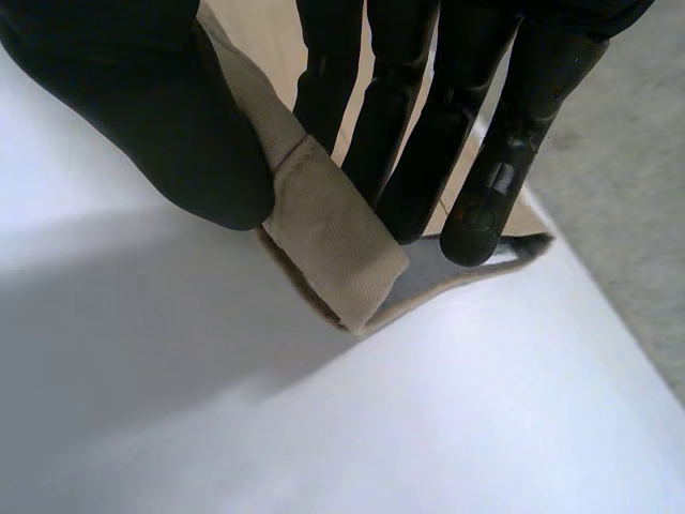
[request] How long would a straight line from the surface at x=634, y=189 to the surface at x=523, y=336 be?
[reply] 24.0 centimetres
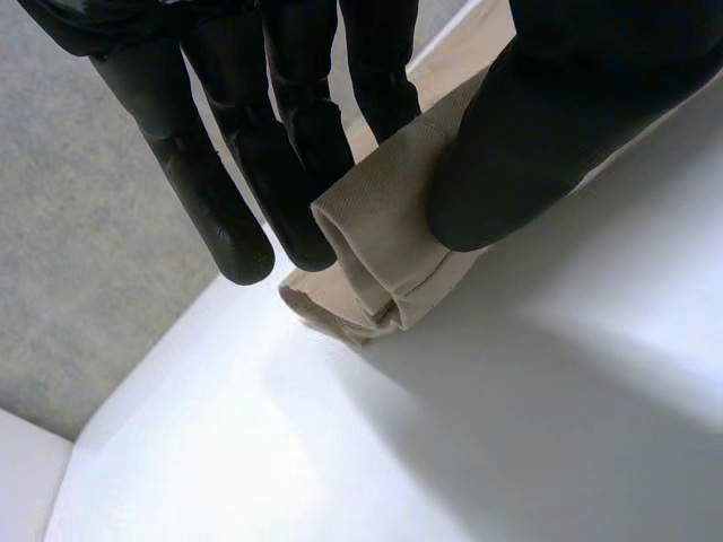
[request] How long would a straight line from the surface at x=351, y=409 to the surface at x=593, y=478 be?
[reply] 16.2 centimetres
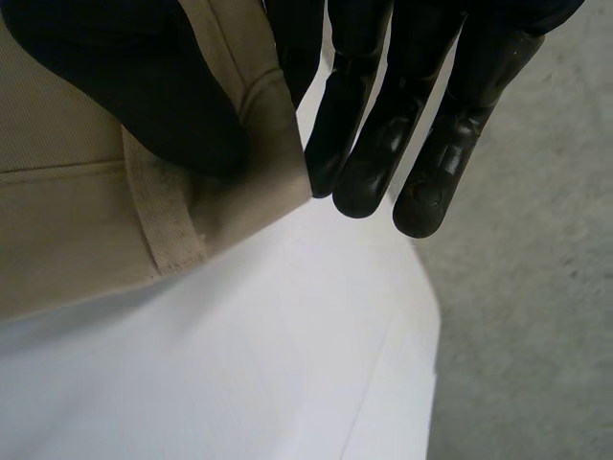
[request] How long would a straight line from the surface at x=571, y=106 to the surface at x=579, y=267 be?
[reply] 23.9 centimetres
